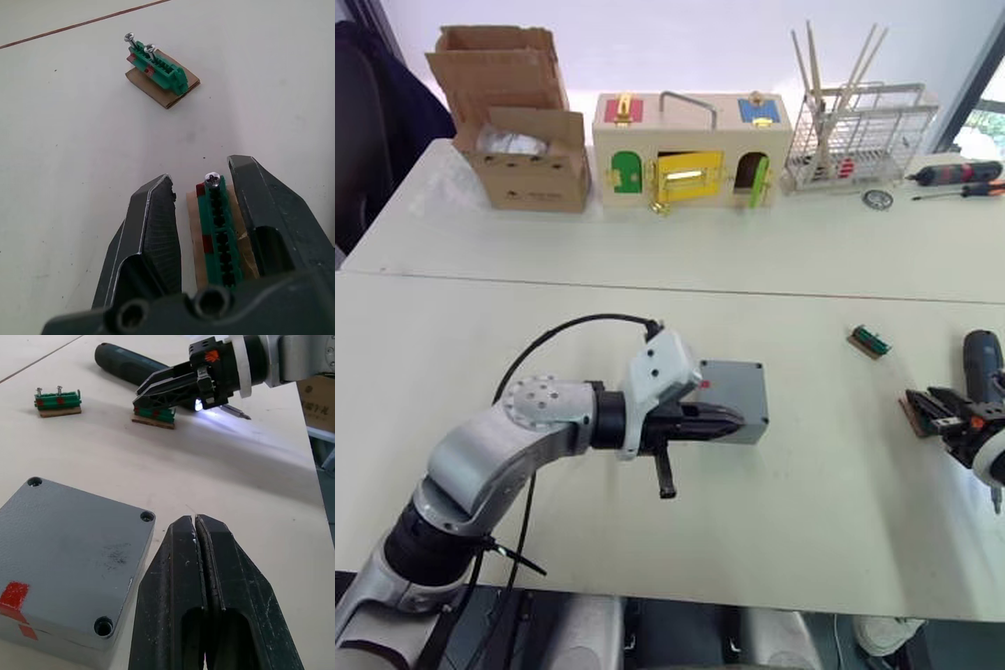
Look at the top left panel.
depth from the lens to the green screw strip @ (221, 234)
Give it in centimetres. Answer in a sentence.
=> The camera sees the green screw strip @ (221, 234) at a depth of 9.6 cm.
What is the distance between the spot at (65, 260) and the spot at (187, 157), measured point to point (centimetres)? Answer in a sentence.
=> Measured in 3D, the distance from the spot at (65, 260) to the spot at (187, 157) is 6.7 cm.
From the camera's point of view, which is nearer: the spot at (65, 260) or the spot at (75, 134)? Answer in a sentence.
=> Weighing the spot at (65, 260) against the spot at (75, 134) for camera distance, the nearer is the spot at (65, 260).
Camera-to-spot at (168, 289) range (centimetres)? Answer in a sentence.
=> In this image, the depth of the spot at (168, 289) is roughly 6.9 cm.
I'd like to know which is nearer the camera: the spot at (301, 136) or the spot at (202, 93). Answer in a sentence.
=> From the camera's viewpoint, the closer of the spot at (301, 136) and the spot at (202, 93) is the spot at (301, 136).
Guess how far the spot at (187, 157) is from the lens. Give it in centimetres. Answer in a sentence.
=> The camera sees the spot at (187, 157) at a depth of 12.5 cm.
